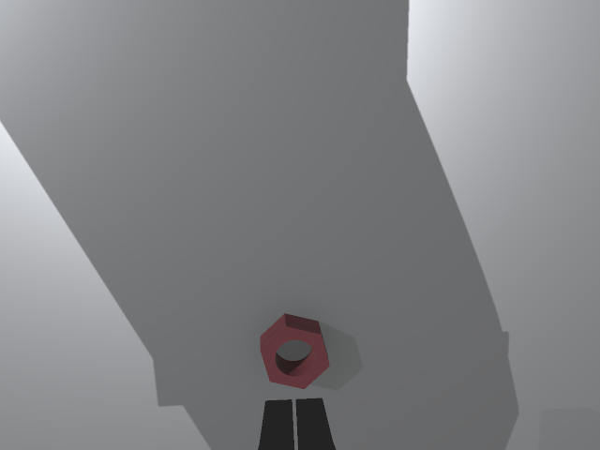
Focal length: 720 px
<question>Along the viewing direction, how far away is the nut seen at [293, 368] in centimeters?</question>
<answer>18.9 centimetres.</answer>
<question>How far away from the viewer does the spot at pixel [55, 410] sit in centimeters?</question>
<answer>19.4 centimetres.</answer>
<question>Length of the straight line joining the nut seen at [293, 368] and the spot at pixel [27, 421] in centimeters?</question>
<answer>7.4 centimetres.</answer>
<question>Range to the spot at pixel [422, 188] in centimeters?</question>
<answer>18.2 centimetres.</answer>
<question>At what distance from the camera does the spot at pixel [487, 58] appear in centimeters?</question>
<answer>17.3 centimetres.</answer>
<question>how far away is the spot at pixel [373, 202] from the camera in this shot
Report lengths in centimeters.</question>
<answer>18.2 centimetres.</answer>
